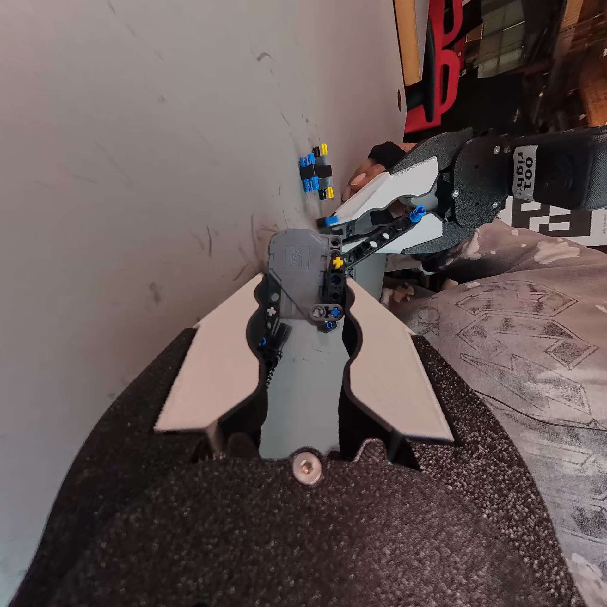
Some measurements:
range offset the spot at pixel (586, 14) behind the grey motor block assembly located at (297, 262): 3666 mm
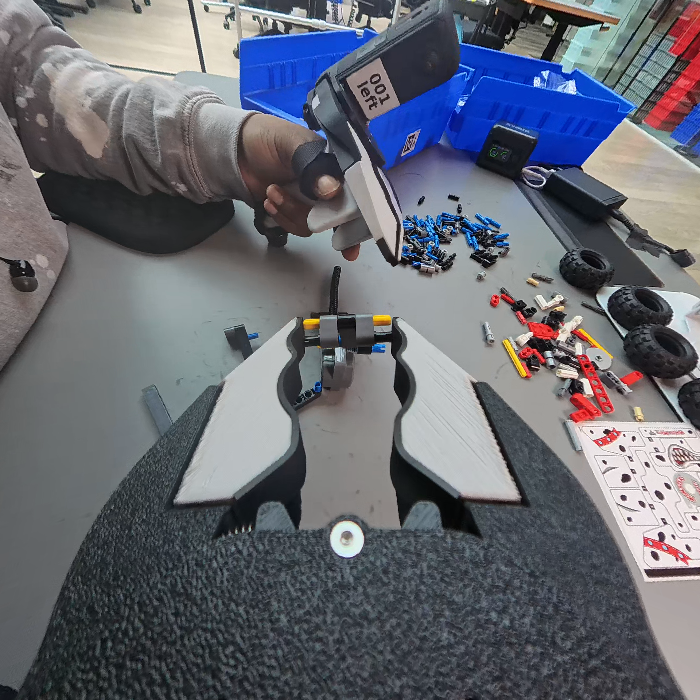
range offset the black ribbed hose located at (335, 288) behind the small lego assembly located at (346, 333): 144 mm
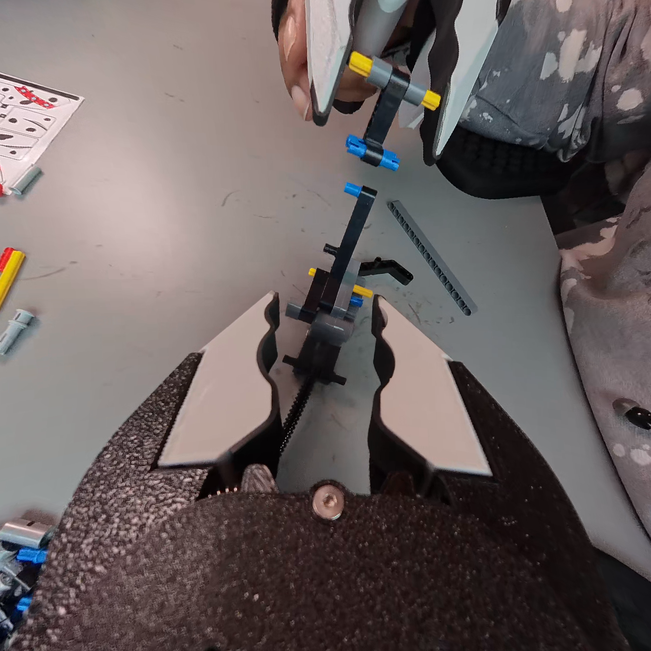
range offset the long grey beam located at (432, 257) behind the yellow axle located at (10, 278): 76 mm
